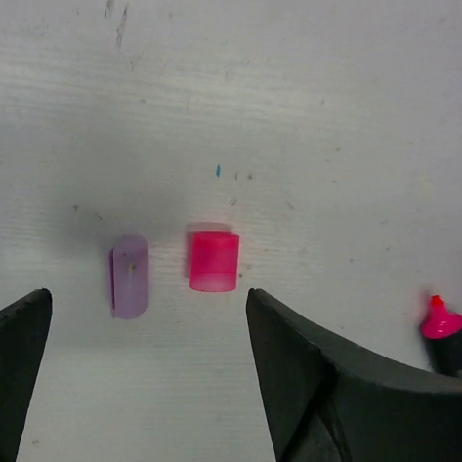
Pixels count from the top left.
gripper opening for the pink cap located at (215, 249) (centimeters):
2.5
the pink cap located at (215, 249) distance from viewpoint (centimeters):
20.4
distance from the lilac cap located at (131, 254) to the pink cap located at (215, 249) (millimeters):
45
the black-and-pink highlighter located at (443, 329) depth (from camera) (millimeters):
239
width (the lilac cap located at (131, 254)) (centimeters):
1.9
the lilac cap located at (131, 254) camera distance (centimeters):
19.0
